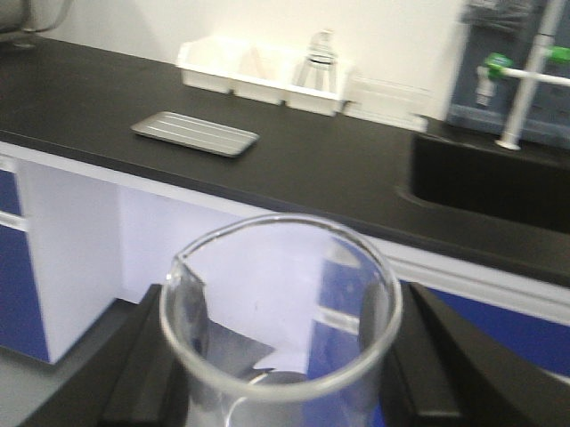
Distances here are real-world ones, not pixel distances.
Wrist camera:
Prompt: Distance, point (216,250) to point (421,54)? A rough figure will do. Answer in a sentence.
Response: The straight-line distance between point (216,250) and point (421,54) is 1.33 metres.

Prompt: What's the distance to point (191,338) from the camera position? A rough figure will do. Answer in a sentence.
Response: The camera's distance to point (191,338) comes out to 0.10 metres.

Prompt: Estimate how far from the lens point (216,250) is. A rough figure will do. Answer in a sentence.
Response: Point (216,250) has a depth from the camera of 0.12 metres.

Prompt: Would point (109,76) be farther from the viewpoint than point (136,157)? Write 1 for yes and 0 for no.
Response: 1

Prompt: What's the z-distance of point (421,54) from the camera? A rough figure will do. Answer in a sentence.
Response: Point (421,54) has a depth from the camera of 1.30 metres.

Prompt: am i right that point (21,183) is further from camera than point (313,76)
Write 1 for yes and 0 for no.
Response: 0

